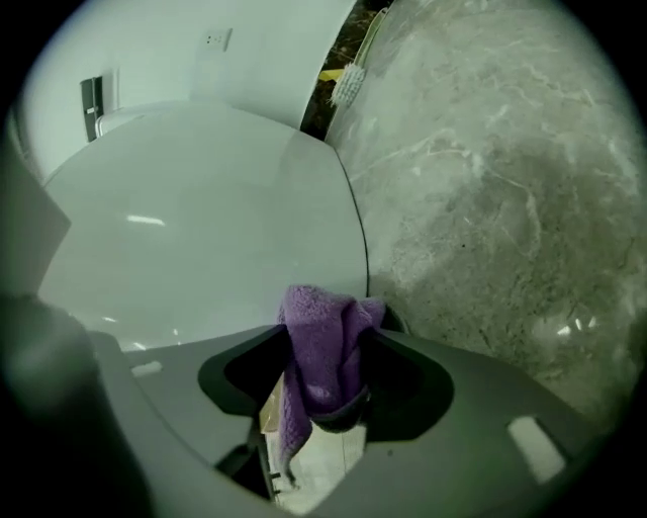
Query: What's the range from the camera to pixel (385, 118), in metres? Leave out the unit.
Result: 0.157
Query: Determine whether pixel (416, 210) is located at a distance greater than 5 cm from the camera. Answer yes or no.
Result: yes
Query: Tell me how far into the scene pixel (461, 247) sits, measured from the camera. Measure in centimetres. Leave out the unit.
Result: 7.3
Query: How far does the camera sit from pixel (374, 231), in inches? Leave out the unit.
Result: 6.3
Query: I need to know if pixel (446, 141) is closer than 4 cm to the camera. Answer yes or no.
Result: no
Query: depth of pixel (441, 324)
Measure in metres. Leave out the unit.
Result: 0.076
